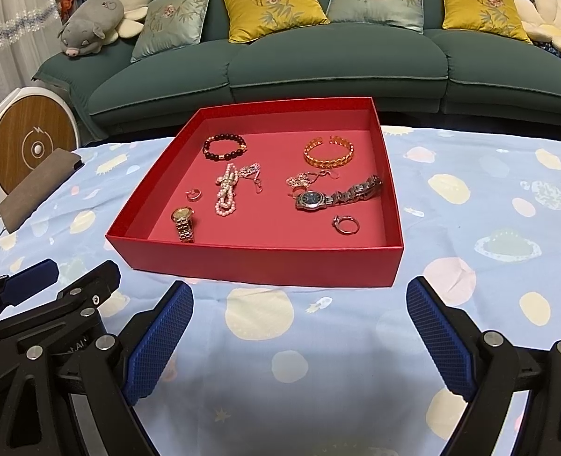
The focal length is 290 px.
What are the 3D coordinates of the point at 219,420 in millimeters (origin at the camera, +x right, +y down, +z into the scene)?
(-42, 128, 157)

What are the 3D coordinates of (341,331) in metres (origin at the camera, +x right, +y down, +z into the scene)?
(0.041, 0.073, 0.189)

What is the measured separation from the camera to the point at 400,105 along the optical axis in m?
0.800

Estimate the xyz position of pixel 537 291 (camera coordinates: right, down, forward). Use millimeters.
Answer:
(209, 61, 163)

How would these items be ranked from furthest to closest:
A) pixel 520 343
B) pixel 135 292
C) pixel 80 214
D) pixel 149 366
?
pixel 80 214
pixel 135 292
pixel 520 343
pixel 149 366

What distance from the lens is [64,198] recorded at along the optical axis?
1.223 ft

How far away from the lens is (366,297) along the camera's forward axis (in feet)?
0.663

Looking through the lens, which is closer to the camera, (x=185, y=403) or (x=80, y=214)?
(x=185, y=403)

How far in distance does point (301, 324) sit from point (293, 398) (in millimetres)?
55

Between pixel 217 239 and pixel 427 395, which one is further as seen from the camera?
pixel 217 239

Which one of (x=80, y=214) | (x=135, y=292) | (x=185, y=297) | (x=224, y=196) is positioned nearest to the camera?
(x=185, y=297)

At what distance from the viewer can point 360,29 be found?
0.816m

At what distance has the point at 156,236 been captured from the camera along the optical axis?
0.279m

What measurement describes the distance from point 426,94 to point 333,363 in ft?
2.805

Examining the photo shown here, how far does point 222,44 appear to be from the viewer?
949 millimetres

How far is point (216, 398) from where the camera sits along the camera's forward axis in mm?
168

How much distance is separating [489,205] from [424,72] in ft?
2.157

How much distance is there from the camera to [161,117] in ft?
3.172

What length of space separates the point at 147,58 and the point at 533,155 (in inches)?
55.47

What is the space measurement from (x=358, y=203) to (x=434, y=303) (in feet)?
0.628

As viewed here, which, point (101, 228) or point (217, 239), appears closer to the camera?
point (217, 239)

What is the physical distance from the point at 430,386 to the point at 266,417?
0.348ft

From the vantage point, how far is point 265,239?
258 millimetres
